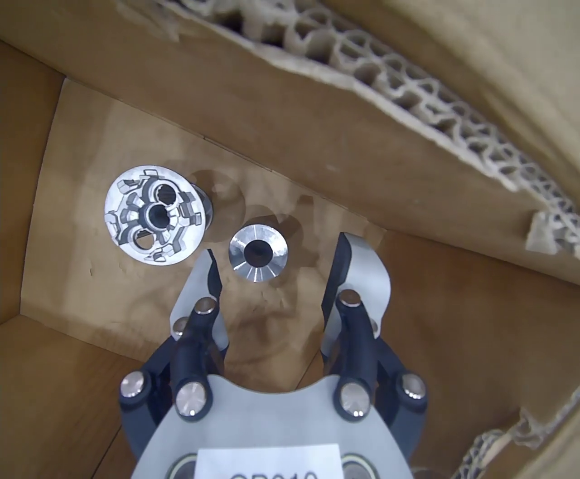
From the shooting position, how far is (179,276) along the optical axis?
199 mm

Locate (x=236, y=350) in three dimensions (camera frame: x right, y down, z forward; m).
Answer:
(-0.043, 0.107, 0.219)

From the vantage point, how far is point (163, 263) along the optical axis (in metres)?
0.139

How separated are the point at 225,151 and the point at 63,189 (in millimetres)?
139

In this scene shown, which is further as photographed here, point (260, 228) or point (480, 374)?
point (260, 228)

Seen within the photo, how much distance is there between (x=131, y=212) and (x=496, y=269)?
0.195m

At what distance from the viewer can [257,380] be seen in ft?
0.747

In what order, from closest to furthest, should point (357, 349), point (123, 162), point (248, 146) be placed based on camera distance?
point (357, 349) → point (248, 146) → point (123, 162)

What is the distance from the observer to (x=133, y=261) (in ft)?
0.633

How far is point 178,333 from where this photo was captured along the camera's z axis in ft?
0.274

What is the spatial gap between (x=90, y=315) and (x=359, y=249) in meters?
0.246

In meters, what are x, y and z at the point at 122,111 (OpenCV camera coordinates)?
(-0.121, -0.101, 0.162)

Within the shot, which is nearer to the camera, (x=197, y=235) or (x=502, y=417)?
(x=502, y=417)

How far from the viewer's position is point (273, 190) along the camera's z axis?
0.183 meters

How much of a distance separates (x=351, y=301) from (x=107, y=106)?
21.9 cm

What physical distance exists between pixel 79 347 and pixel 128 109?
0.222m

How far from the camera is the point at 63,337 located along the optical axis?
206 mm

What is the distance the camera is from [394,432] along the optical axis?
6.1 centimetres

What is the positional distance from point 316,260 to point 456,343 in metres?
0.116

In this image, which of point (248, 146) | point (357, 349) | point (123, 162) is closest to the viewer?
point (357, 349)

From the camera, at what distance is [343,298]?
3.34 inches

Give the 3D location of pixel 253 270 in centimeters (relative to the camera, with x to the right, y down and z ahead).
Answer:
(-1.8, 1.9, 14.3)

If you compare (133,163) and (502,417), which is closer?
(502,417)
